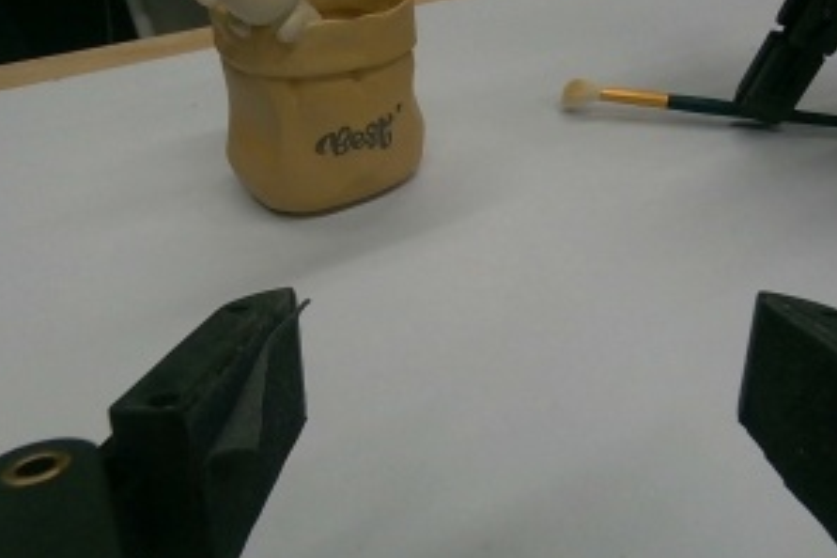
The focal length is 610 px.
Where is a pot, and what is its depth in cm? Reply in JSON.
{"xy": [325, 94], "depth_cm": 22.6}
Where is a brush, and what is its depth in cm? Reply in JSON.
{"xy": [652, 97], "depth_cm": 31.8}
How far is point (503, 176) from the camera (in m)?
0.287
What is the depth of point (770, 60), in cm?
29.9
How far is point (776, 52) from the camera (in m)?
0.295
